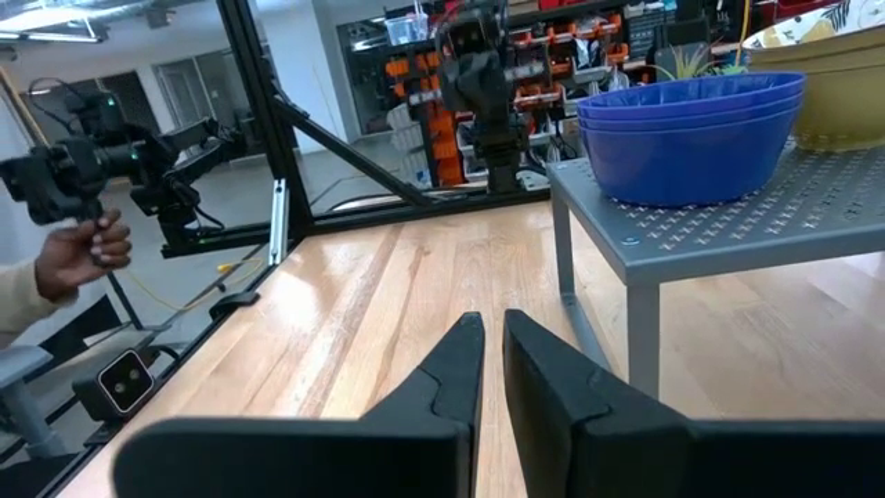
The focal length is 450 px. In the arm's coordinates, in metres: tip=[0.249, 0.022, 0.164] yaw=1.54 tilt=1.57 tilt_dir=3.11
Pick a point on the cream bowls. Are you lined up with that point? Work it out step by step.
Cream bowls: pixel (830, 83)
Going straight down, the gripper lands: below the image
Offset right in the image ≈ 0.223 m
Offset up in the image ≈ 0.183 m
Image right, in the arm's axes = (cos(yaw), sin(yaw)) = (cos(1.54), sin(1.54)) = (0.031, 1.000)
Image up, in the arm's axes = (-sin(yaw), cos(yaw)) = (-1.000, 0.031)
Move = offset right × image right + offset up × image up = 0.223 × (0.031, 1.000) + 0.183 × (-1.000, 0.031) = (-0.176, 0.229) m
Goal = tip + move = (0.249, 0.022) + (-0.176, 0.229) = (0.073, 0.251) m
Distance to move = √((-0.176)² + 0.229²) = 0.289 m
Lined up (within 0.02 m)? 0.289 ≥ 0.02, so no
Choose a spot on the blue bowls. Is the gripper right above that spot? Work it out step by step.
Blue bowls: pixel (692, 118)
Going straight down, the gripper lands: below the image
Offset right in the image ≈ 0.115 m
Offset up in the image ≈ 0.127 m
Image right, in the arm's axes = (cos(yaw), sin(yaw)) = (cos(1.54), sin(1.54)) = (0.031, 1.000)
Image up, in the arm's axes = (-sin(yaw), cos(yaw)) = (-1.000, 0.031)
Move = offset right × image right + offset up × image up = 0.115 × (0.031, 1.000) + 0.127 × (-1.000, 0.031) = (-0.123, 0.119) m
Goal = tip + move = (0.249, 0.022) + (-0.123, 0.119) = (0.126, 0.141) m
Distance to move = √((-0.123)² + 0.119²) = 0.171 m
Lined up (within 0.02 m)? 0.171 ≥ 0.02, so no
